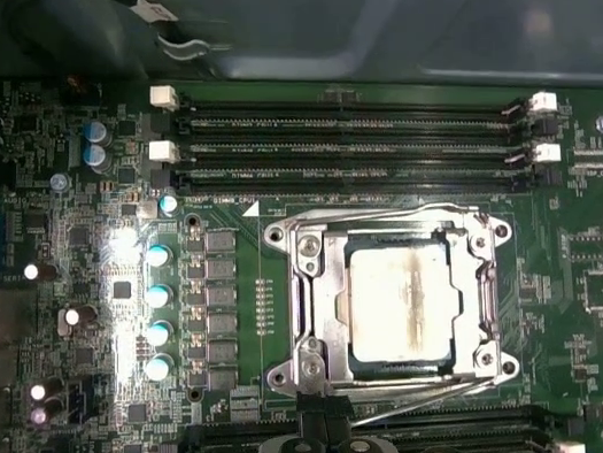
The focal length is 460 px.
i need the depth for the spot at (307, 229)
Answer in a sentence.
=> The z-distance from the camera to the spot at (307, 229) is 18.3 centimeters.
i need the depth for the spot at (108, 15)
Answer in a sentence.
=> The z-distance from the camera to the spot at (108, 15) is 14.3 centimeters.
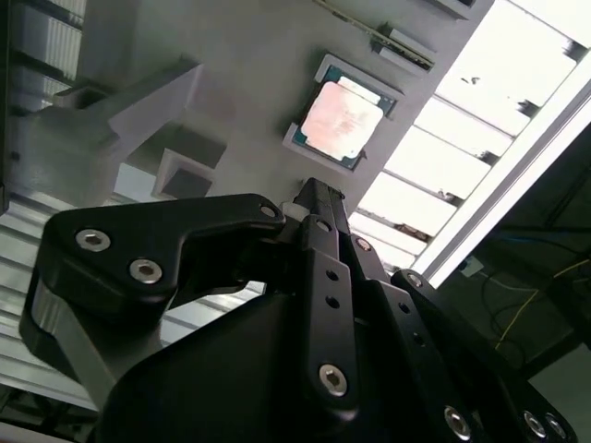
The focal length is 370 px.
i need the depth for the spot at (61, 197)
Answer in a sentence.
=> The z-distance from the camera to the spot at (61, 197) is 13.0 centimeters.
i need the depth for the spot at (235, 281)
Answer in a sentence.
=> The z-distance from the camera to the spot at (235, 281) is 10.8 centimeters.
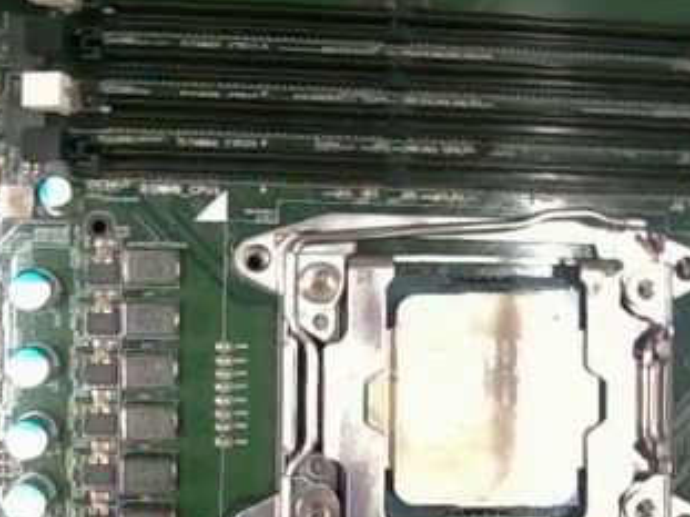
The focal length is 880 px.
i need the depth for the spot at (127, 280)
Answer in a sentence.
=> The z-distance from the camera to the spot at (127, 280) is 17.4 centimeters.
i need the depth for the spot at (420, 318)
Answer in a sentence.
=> The z-distance from the camera to the spot at (420, 318) is 18.2 centimeters.
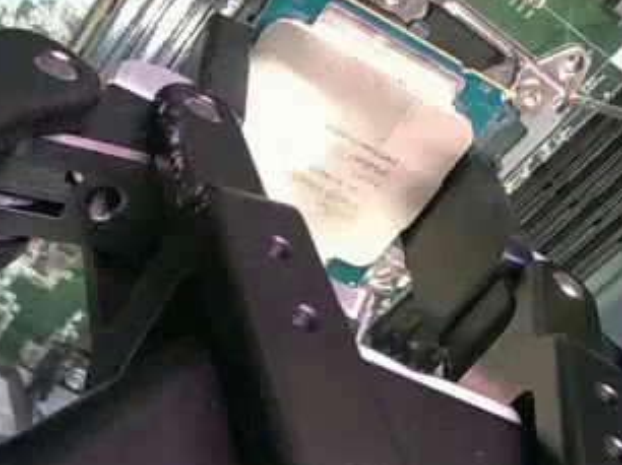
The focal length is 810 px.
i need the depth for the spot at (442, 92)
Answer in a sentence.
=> The z-distance from the camera to the spot at (442, 92) is 13.8 centimeters.
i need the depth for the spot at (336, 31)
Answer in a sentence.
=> The z-distance from the camera to the spot at (336, 31) is 13.3 centimeters.
